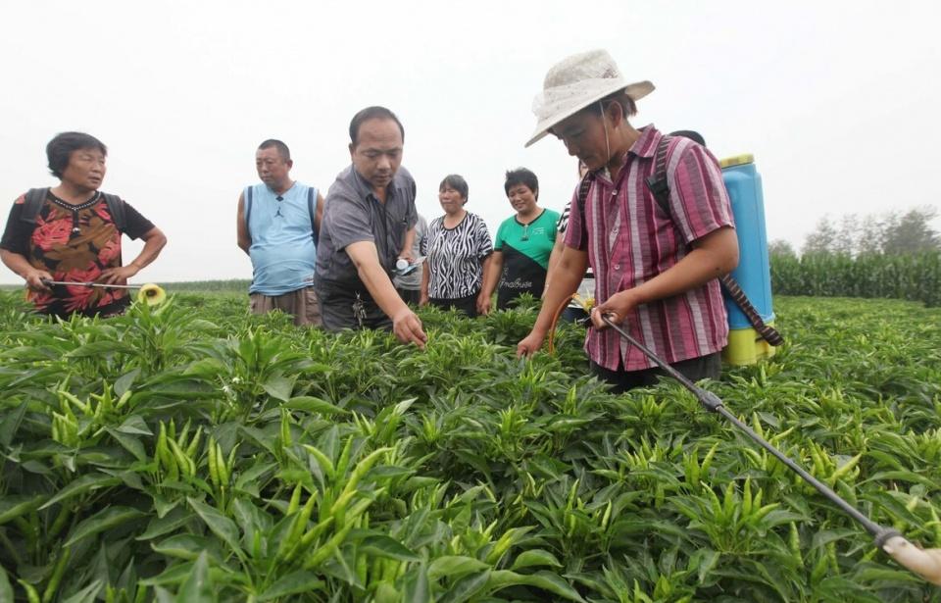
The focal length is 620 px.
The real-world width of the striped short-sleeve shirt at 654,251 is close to 0.46 m.
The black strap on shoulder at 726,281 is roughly 0.04 m across.
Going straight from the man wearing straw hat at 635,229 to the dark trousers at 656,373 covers 0.41 m.
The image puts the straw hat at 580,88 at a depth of 1.71 m.
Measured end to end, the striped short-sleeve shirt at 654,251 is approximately 0.66 m.
